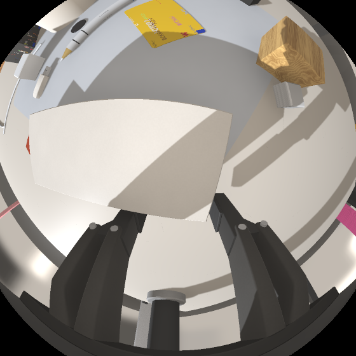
**Tell me which of the block seen at (132, 154) and pixel (211, 282) sits nearer to the lens.**
block seen at (132, 154)

**Tell me which of pixel (193, 302) and pixel (233, 97) sits nearer to the lens.**
pixel (233, 97)

**Tell me which of pixel (287, 124) and pixel (290, 209) sits nearer to the lens.**
pixel (287, 124)

